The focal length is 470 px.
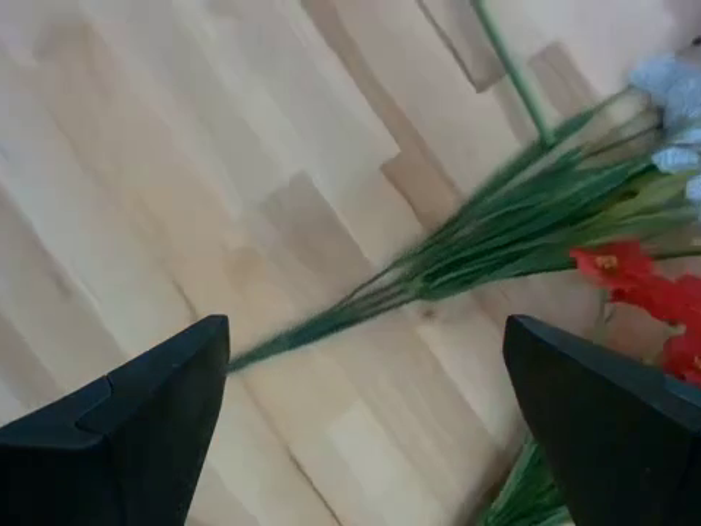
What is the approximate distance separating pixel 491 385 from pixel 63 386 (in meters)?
0.23

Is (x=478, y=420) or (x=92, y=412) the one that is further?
(x=478, y=420)

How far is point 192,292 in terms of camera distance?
24.6cm

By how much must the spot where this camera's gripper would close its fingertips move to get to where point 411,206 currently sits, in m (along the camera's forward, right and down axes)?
(0.124, 0.023, -0.045)

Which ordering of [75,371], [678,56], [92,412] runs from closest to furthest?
[92,412]
[678,56]
[75,371]

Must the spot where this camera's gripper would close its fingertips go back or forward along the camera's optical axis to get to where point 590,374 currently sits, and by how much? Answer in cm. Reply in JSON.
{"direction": "back", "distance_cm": 2.9}

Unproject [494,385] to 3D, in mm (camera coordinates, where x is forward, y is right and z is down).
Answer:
(243, 72, 61)

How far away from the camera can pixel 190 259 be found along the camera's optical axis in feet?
0.80

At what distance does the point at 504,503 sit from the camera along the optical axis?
24.0 cm

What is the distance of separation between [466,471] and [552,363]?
18.4 centimetres

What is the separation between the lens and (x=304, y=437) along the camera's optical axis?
25.3 centimetres

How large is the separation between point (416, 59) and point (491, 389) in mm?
166

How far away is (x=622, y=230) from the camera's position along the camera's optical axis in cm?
21.0

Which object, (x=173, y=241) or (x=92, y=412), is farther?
(x=173, y=241)

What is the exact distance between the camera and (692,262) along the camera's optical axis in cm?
22.8

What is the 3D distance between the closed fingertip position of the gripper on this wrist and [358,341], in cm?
13.6

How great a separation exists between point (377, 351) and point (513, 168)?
11.1 centimetres

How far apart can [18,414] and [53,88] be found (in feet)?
0.59

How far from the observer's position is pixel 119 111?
235 mm

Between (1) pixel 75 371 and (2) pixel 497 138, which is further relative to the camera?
(1) pixel 75 371

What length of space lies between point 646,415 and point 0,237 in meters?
0.29

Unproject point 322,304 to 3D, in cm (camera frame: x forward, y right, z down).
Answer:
(24.3, -1.5, 2.1)

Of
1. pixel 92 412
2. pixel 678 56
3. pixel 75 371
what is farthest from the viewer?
pixel 75 371

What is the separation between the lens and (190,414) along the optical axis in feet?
0.27

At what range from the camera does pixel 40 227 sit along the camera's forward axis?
24.5cm

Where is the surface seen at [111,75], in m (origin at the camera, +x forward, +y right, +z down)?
(0.233, -0.120, -0.094)

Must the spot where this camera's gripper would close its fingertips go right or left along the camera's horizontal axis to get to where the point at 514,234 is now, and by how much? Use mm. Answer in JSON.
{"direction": "right", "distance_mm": 68}
